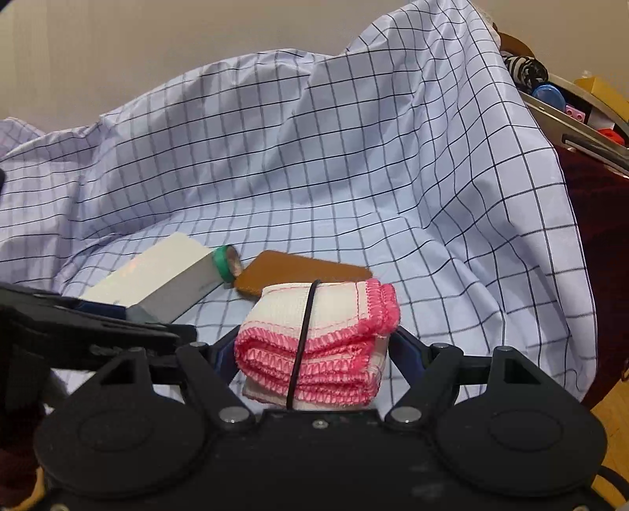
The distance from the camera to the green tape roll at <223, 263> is 333 millimeters.
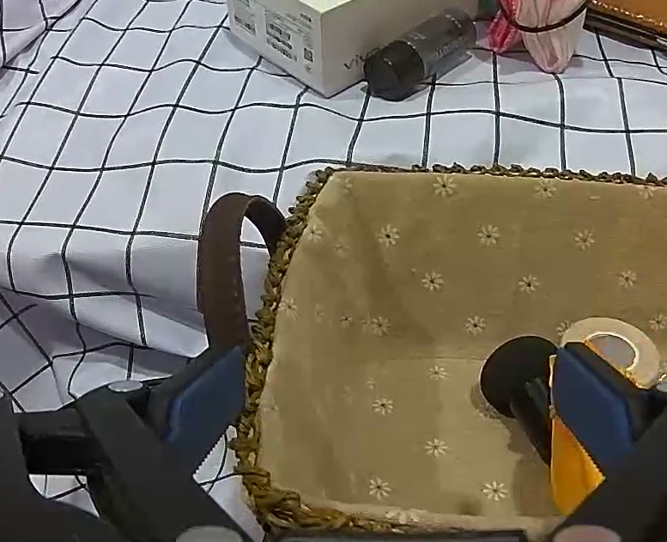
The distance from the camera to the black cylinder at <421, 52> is 328 millimeters.
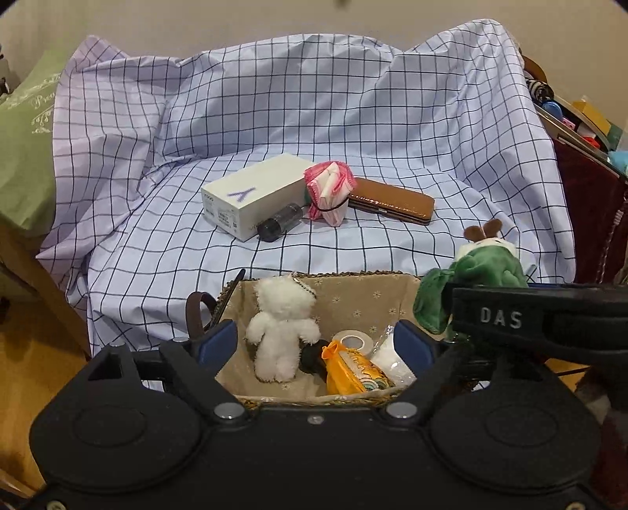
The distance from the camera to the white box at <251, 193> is 374 millimeters.
